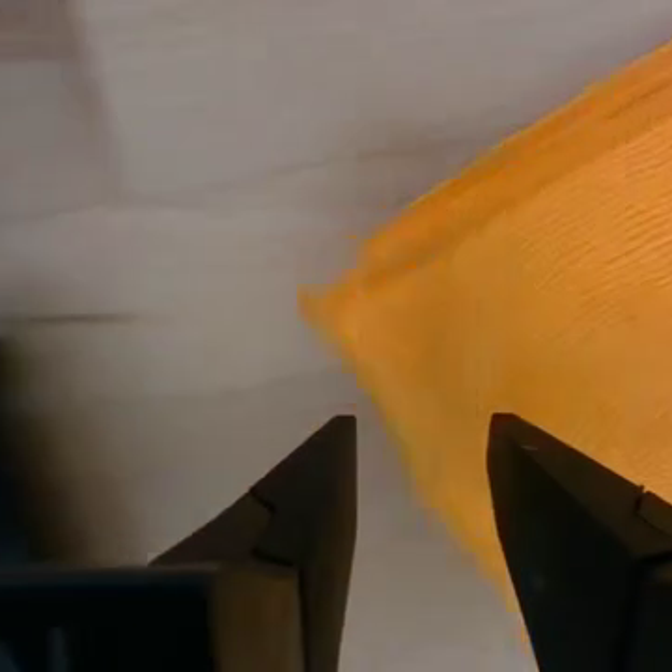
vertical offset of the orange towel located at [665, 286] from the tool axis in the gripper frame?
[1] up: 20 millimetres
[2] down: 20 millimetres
[1]

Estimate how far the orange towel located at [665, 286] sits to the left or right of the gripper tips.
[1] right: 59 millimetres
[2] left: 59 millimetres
[1]

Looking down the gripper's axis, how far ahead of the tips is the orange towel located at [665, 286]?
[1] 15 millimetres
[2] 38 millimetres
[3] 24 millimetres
[2]

